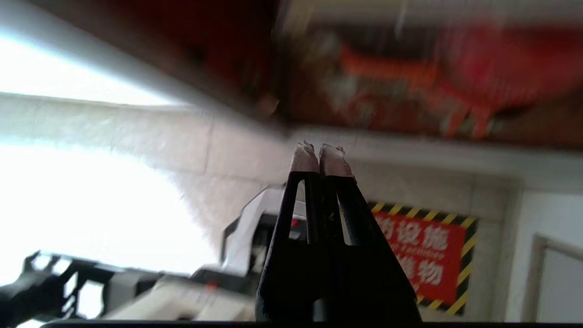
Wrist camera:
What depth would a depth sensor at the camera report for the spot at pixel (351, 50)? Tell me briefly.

Roughly 0.23 metres.

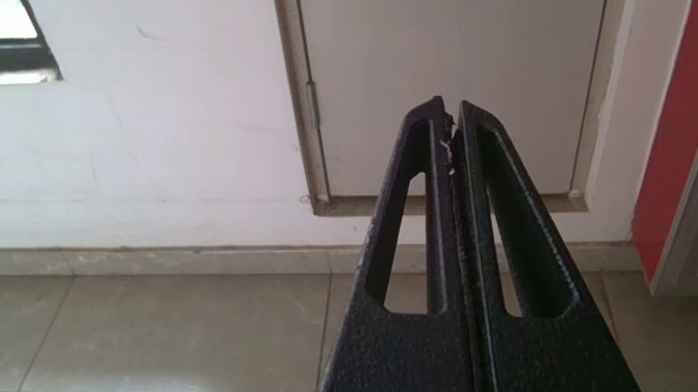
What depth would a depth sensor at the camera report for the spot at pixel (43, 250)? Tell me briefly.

Roughly 1.50 metres.

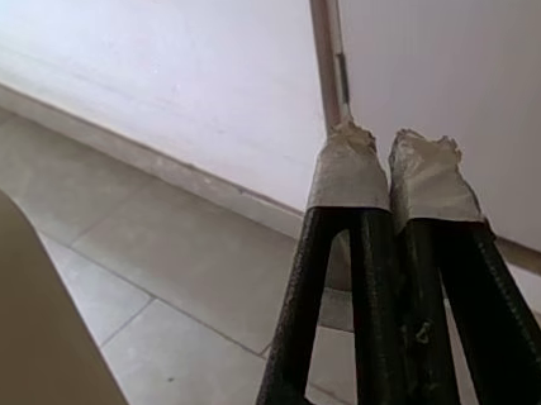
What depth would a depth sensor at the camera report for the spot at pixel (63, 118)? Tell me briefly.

Roughly 2.28 metres.

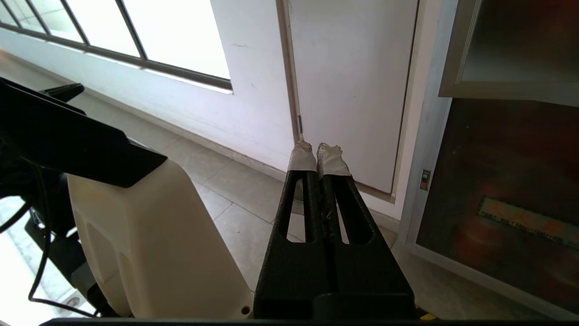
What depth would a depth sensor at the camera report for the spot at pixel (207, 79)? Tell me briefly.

Roughly 1.83 metres.

